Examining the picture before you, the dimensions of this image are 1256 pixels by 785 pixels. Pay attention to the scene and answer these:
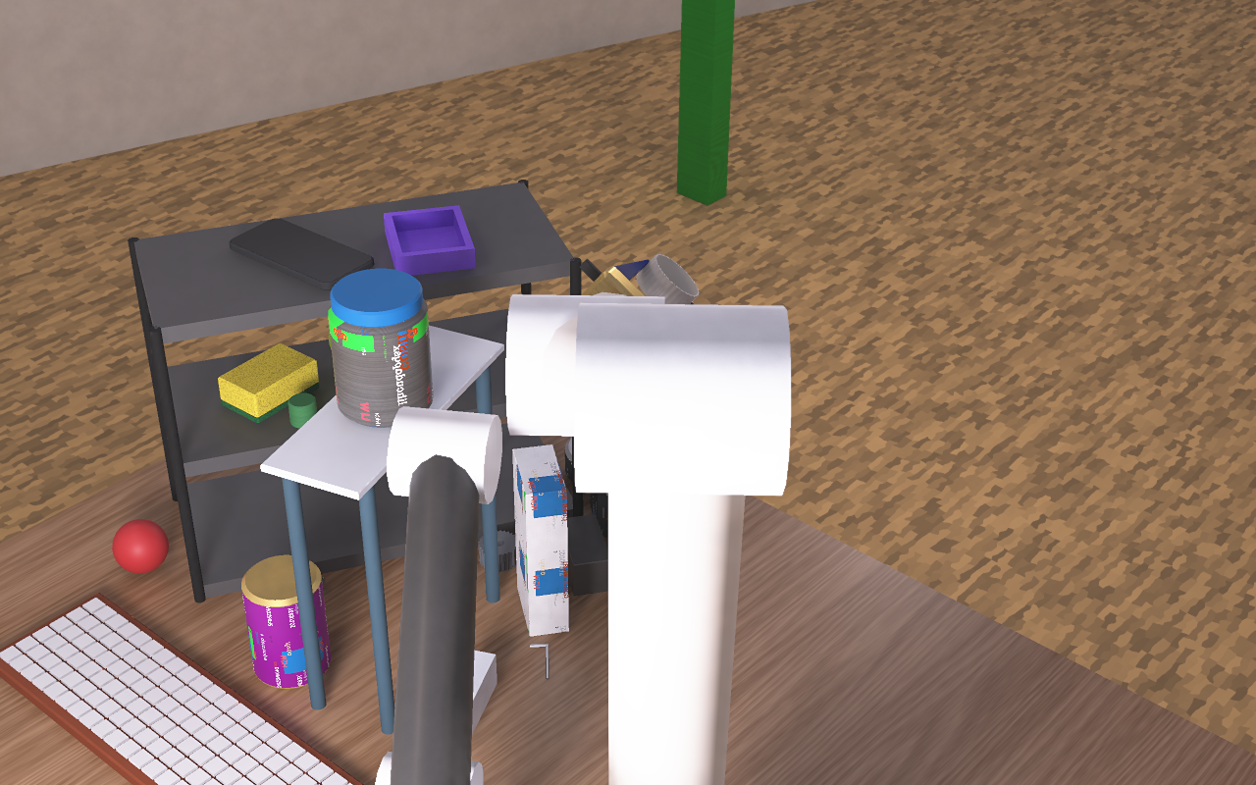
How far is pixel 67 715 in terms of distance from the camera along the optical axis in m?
1.589

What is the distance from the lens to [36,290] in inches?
143.78

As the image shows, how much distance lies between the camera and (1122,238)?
12.742ft

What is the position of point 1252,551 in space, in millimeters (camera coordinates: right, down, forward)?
(1070, 273, 2948)

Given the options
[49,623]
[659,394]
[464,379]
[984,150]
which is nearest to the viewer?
[659,394]

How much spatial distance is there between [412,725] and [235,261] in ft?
2.363

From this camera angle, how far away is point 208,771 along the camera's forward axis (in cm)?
153.0

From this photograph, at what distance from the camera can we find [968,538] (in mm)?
2973

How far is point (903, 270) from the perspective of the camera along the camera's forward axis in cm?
375.6

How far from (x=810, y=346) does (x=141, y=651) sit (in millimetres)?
2040

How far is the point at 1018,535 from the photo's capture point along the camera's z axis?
117.37 inches

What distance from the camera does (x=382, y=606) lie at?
150.9cm

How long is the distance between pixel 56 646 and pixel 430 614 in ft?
2.215

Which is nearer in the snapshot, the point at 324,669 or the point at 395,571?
the point at 324,669

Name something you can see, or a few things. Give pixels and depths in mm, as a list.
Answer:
- keyboard (153,706): 1600 mm
- tray (429,240): 1708 mm

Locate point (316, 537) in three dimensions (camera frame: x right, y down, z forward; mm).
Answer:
(-327, 152, 1807)

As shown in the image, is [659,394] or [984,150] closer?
[659,394]

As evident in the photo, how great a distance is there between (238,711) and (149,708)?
0.083 m
